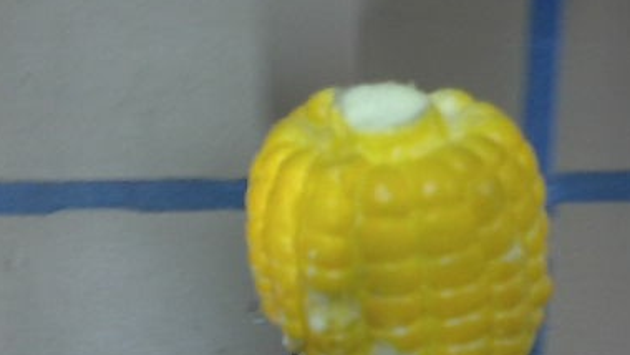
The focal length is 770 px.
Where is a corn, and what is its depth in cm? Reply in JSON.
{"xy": [398, 226], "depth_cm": 11.0}
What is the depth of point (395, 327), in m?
0.112
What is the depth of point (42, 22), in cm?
22.1
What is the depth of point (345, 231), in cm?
11.1
